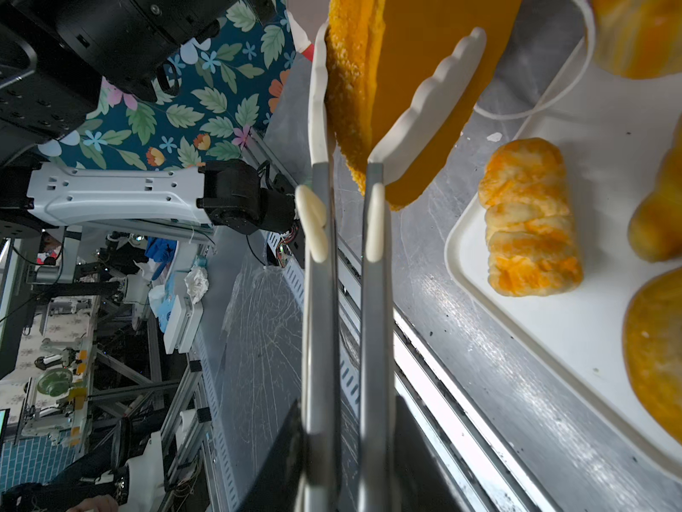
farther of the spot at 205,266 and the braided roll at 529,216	the spot at 205,266
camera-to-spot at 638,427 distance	182 mm
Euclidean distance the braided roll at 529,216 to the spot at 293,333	363 mm
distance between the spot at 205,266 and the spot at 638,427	852 mm
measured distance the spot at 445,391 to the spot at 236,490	478 mm
